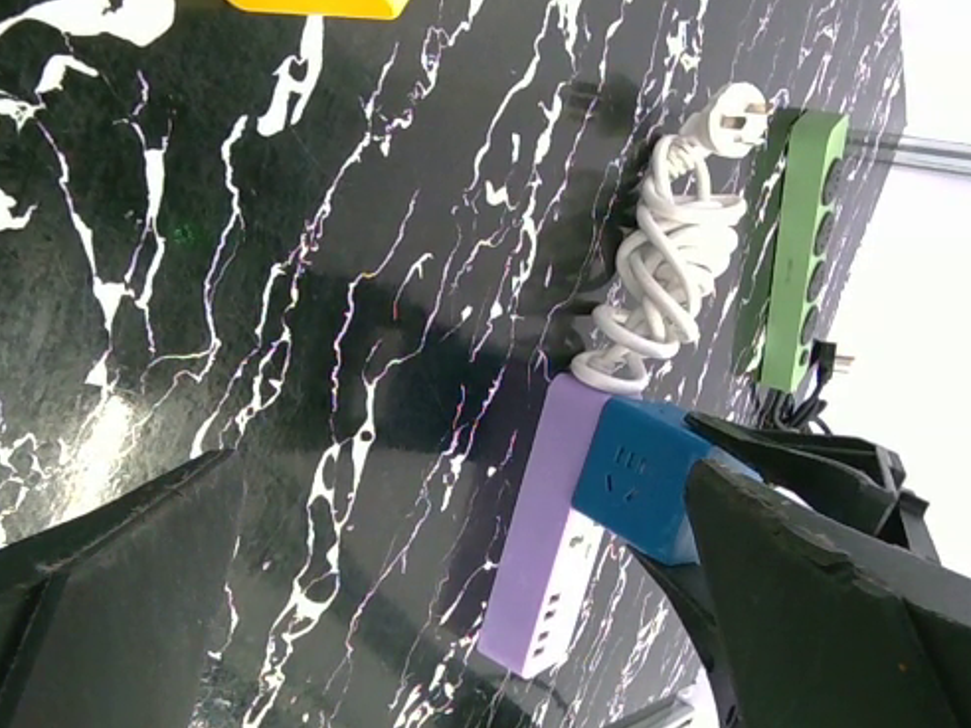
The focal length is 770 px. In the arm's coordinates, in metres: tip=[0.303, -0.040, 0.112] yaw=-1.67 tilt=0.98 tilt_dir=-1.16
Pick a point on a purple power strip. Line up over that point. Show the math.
Purple power strip: at (554, 541)
Going straight down, the gripper lands at: (161, 336)
Gap right in the picture ≈ 0.169 m
Gap up in the picture ≈ -0.158 m
Picture right, in the arm's axes = (cos(yaw), sin(yaw)) = (cos(-1.67), sin(-1.67)) = (-0.099, -0.995)
Picture up, in the arm's axes = (-sin(yaw), cos(yaw)) = (0.995, -0.099)
Move = gap right × picture right + gap up × picture up = 0.169 × (-0.099, -0.995) + (-0.158) × (0.995, -0.099) = (-0.174, -0.153) m
Target = tip + move = (0.303, -0.040) + (-0.174, -0.153) = (0.129, -0.193) m
Distance to move = √((-0.174)² + (-0.153)²) = 0.232 m
Lined up to begin with (within 0.02 m)? 0.232 ≥ 0.02, so no
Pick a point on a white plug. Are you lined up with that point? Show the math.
White plug: at (734, 121)
Going straight down, the gripper lands at: (161, 336)
Gap right in the picture ≈ 0.291 m
Gap up in the picture ≈ 0.030 m
Picture right, in the arm's axes = (cos(yaw), sin(yaw)) = (cos(-1.67), sin(-1.67)) = (-0.099, -0.995)
Picture up, in the arm's axes = (-sin(yaw), cos(yaw)) = (0.995, -0.099)
Move = gap right × picture right + gap up × picture up = 0.291 × (-0.099, -0.995) + 0.030 × (0.995, -0.099) = (0.001, -0.293) m
Target = tip + move = (0.303, -0.040) + (0.001, -0.293) = (0.304, -0.333) m
Distance to move = √(0.001² + (-0.293)²) = 0.293 m
Lined up (within 0.02 m)? 0.293 ≥ 0.02, so no
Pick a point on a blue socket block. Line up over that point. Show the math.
Blue socket block: at (641, 457)
Going straight down, the gripper lands at: (161, 336)
Gap right in the picture ≈ 0.186 m
Gap up in the picture ≈ -0.105 m
Picture right, in the arm's axes = (cos(yaw), sin(yaw)) = (cos(-1.67), sin(-1.67)) = (-0.099, -0.995)
Picture up, in the arm's axes = (-sin(yaw), cos(yaw)) = (0.995, -0.099)
Move = gap right × picture right + gap up × picture up = 0.186 × (-0.099, -0.995) + (-0.105) × (0.995, -0.099) = (-0.123, -0.175) m
Target = tip + move = (0.303, -0.040) + (-0.123, -0.175) = (0.180, -0.215) m
Distance to move = √((-0.123)² + (-0.175)²) = 0.214 m
Lined up to begin with (within 0.02 m)? 0.214 ≥ 0.02, so no
